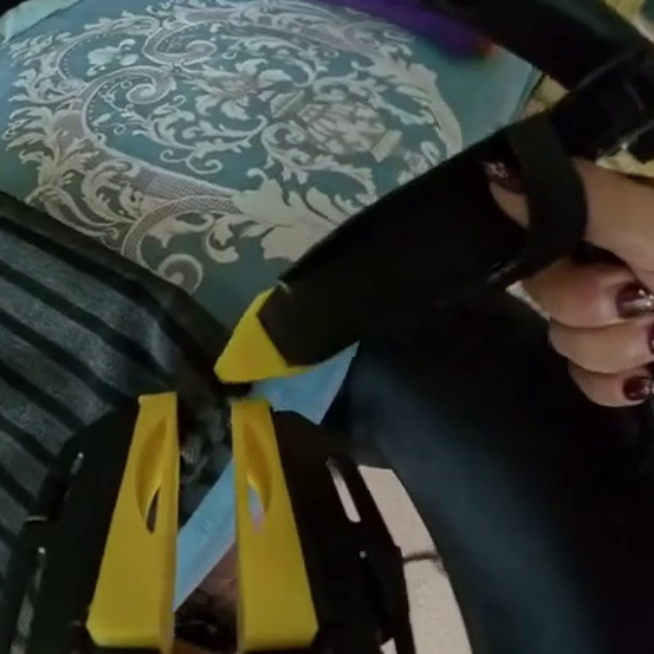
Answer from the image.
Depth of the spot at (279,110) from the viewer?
0.346 meters
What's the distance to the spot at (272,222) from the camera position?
0.304 meters
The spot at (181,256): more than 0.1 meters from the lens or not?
Yes
